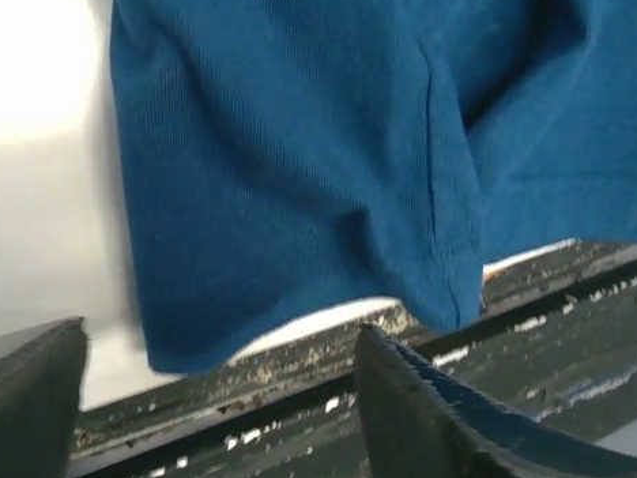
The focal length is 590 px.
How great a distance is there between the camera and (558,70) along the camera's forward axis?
6.74 inches

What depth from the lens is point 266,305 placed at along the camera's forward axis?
0.168 m

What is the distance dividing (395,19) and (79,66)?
0.071 metres

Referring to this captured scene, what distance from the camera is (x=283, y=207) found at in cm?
15.4

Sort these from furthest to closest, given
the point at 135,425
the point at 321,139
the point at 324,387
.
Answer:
the point at 324,387
the point at 135,425
the point at 321,139

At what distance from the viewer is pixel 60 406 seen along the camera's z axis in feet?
0.396

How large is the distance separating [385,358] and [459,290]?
6.8 cm

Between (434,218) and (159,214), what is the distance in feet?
0.251

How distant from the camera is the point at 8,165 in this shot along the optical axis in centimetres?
11.7

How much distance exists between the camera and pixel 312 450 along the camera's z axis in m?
0.220

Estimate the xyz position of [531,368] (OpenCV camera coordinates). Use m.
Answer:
(0.097, 0.060, 0.283)

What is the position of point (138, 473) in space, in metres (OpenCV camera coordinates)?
(-0.057, 0.074, 0.179)

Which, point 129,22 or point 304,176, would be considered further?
point 304,176

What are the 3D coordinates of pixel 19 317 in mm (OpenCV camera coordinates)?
(-72, 19, 133)

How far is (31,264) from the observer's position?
129 mm

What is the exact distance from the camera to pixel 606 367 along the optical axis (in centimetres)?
32.2

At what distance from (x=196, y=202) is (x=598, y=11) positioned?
4.90 inches

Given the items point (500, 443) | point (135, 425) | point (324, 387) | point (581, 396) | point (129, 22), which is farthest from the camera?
point (581, 396)

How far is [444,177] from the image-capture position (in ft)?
0.535

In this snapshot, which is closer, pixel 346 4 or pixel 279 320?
pixel 346 4

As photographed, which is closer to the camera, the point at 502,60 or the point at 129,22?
the point at 129,22

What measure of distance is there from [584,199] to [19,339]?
0.642ft

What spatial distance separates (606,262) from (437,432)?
0.225 m
